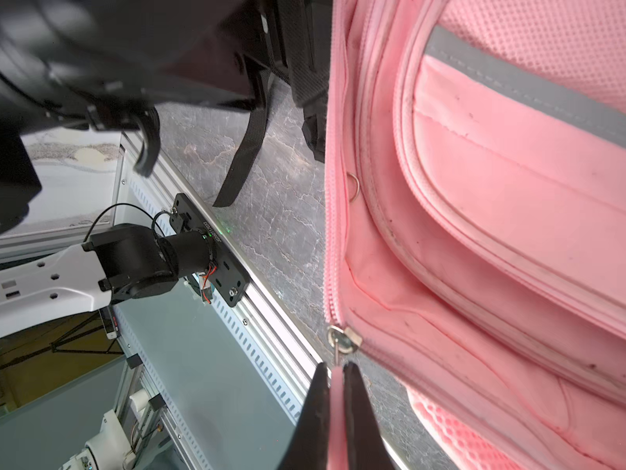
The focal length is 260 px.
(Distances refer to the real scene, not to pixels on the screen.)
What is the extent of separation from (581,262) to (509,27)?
0.09 meters

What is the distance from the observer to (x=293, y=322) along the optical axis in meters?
0.38

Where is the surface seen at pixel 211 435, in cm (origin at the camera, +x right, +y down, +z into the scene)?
(-21.3, 39.9, 59.1)

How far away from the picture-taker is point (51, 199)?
56.5 cm

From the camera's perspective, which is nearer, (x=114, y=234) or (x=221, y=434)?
(x=114, y=234)

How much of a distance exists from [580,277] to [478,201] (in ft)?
0.16

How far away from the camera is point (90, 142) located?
0.54 m

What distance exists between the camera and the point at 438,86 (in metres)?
0.11

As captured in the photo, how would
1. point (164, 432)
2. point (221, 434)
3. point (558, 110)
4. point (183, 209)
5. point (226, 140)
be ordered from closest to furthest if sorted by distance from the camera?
point (558, 110), point (226, 140), point (183, 209), point (221, 434), point (164, 432)

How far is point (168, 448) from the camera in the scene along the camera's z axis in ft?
2.50

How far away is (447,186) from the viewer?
117mm

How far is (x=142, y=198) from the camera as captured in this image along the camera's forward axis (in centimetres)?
55.5

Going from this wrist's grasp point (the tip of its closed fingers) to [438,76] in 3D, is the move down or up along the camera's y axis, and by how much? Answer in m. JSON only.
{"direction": "up", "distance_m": 0.112}

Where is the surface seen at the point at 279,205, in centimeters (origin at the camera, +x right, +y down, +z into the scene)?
(-4.2, -3.6, 35.0)

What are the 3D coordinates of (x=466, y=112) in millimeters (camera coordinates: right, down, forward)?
(65, -48, 106)

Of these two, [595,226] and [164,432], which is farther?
[164,432]

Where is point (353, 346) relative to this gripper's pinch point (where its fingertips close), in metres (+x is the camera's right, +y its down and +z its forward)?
(0.007, -0.010, 0.002)

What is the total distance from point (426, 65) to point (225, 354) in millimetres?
510

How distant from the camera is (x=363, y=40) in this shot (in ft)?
0.40

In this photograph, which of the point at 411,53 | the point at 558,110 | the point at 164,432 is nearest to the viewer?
the point at 558,110

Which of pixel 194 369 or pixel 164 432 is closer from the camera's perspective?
pixel 194 369

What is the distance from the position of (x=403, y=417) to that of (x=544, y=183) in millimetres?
298

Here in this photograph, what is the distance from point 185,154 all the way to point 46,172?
0.29 meters

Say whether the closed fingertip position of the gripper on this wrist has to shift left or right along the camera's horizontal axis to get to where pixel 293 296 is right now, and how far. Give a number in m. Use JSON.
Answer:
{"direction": "left", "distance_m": 0.033}

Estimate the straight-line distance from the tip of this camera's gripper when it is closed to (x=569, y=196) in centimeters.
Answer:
11.2

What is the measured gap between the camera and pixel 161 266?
0.37 m

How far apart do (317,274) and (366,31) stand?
256 mm
